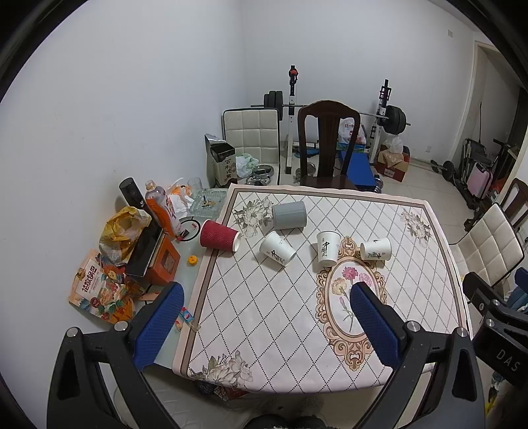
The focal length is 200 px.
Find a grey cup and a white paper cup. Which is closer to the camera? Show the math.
Grey cup: at (290, 215), depth ≈ 61.2 cm
White paper cup: at (276, 247), depth ≈ 54.8 cm
Depths: 54.8 < 61.2
Closer to the camera: white paper cup
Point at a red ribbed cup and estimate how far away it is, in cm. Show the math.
Location: (215, 236)
Edge pixels: (217, 249), (223, 225)
Apparent span = √((223 − 217)² + (249 − 225)²) = 25 px
Actual span ≈ 7.2 cm
Depth = focal length × actual span / apparent span = 200 × 7.2 / 25 = 57.6 cm
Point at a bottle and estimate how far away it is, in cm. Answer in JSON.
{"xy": [156, 198], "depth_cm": 53.7}
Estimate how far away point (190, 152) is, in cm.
95.5
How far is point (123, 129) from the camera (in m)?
0.478
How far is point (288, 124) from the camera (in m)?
2.091
